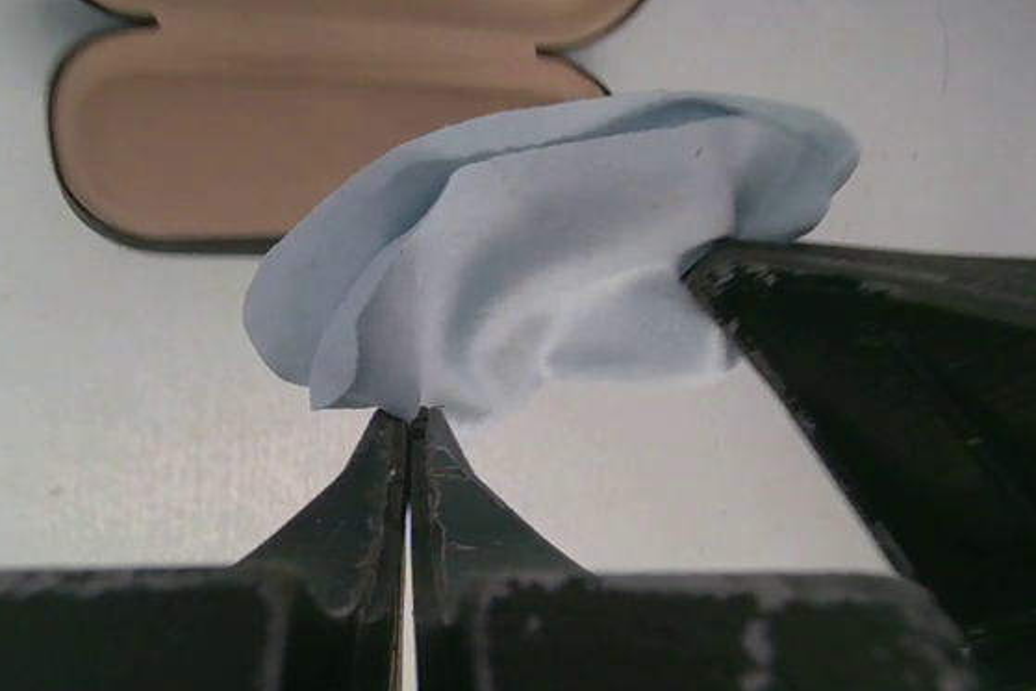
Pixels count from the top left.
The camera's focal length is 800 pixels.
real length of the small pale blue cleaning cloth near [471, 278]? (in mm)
117 millimeters
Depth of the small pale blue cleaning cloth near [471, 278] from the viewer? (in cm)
14.1 centimeters
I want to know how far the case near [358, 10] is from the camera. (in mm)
217 millimeters
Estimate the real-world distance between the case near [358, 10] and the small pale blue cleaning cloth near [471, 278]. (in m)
0.112 meters
